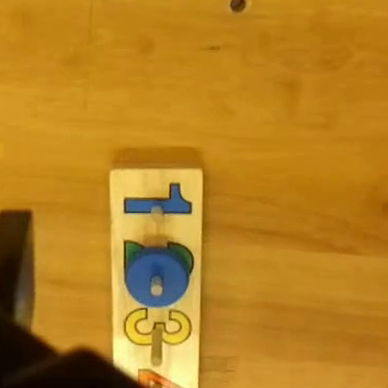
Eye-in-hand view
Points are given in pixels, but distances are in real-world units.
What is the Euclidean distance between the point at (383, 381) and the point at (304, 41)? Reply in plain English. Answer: As the crow flies, the point at (383, 381) to the point at (304, 41) is 8.8 inches.
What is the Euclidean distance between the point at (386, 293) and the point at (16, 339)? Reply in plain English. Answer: As the crow flies, the point at (386, 293) to the point at (16, 339) is 15.9 inches.
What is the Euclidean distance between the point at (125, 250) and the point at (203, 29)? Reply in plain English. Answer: As the crow flies, the point at (125, 250) to the point at (203, 29) is 5.4 inches.
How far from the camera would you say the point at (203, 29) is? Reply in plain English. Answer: The photo places the point at (203, 29) at a depth of 16.6 inches.
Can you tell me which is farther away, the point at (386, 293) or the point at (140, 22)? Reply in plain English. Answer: Between the point at (386, 293) and the point at (140, 22), the one lying at greater depth is the point at (386, 293).
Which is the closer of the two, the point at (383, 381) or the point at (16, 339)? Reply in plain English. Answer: The point at (383, 381) and the point at (16, 339) differ in depth, and the closer of them is the point at (16, 339).
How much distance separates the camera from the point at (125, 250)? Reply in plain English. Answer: The point at (125, 250) lies at roughly 18.1 inches from the camera.
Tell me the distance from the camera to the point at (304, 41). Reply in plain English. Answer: The camera sees the point at (304, 41) at a depth of 16.8 inches.
